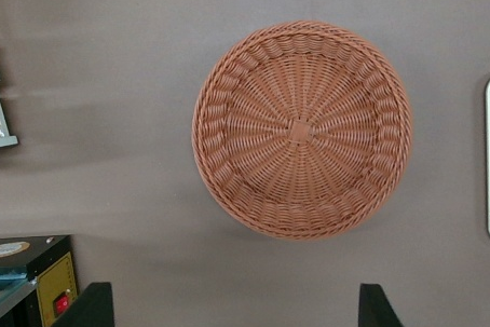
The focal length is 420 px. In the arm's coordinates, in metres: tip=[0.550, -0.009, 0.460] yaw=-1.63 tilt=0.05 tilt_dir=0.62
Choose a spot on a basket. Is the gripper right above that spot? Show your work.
Basket: at (302, 117)
Spot straight below the gripper: (270, 153)
Error right in the image ~ 0.047 m
Error up in the image ~ 0.052 m
Image right, in the arm's axes = (cos(yaw), sin(yaw)) = (cos(-1.63), sin(-1.63)) = (-0.059, -0.998)
Image up, in the arm's axes = (-sin(yaw), cos(yaw)) = (0.998, -0.059)
Move = error right * image right + error up * image up = 0.047 * (-0.059, -0.998) + 0.052 * (0.998, -0.059) = (0.049, -0.050) m
Goal = tip + move = (0.550, -0.009) + (0.049, -0.050) = (0.599, -0.059) m
Length of the move = sqrt(0.049**2 + (-0.050)**2) = 0.070 m
Lined up (within 0.02 m)? 0.070 >= 0.02, so no
